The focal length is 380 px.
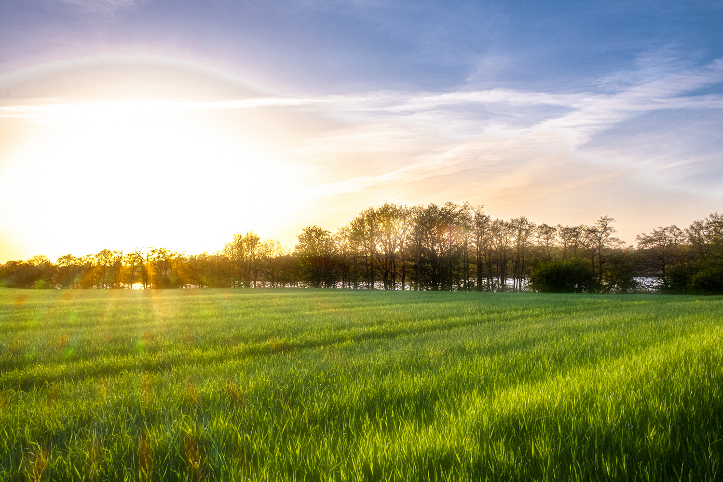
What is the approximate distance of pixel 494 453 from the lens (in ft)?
9.25

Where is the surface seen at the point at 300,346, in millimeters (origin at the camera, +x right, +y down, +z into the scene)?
(-1390, 2410, 8638)

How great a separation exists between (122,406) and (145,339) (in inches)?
236

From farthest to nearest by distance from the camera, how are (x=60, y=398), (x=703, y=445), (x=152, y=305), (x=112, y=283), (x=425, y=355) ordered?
1. (x=112, y=283)
2. (x=152, y=305)
3. (x=425, y=355)
4. (x=60, y=398)
5. (x=703, y=445)

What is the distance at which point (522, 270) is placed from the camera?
62880 mm

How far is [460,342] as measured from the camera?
8271 millimetres

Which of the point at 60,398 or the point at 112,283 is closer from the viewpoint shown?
the point at 60,398

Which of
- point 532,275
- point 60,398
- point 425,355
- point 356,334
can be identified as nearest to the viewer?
point 60,398

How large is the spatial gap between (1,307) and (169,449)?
79.8 ft

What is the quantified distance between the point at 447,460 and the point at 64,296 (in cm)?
3959

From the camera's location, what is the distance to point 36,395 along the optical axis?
5.06m

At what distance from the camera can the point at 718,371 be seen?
4.47m

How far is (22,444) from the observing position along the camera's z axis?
3481 millimetres

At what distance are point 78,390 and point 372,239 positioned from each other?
61.6m

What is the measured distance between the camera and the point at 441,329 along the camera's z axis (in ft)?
36.9

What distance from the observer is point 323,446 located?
3157 mm

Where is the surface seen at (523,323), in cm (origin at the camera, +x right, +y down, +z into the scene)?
(521, 266, 1212)

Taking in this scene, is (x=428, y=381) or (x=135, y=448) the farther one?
(x=428, y=381)

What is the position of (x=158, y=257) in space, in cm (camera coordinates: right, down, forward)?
(-3990, 338, 7484)

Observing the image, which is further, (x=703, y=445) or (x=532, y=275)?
(x=532, y=275)

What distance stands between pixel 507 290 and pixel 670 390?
58.8m

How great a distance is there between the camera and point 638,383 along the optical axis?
4232 millimetres

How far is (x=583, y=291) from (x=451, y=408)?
51.4 metres
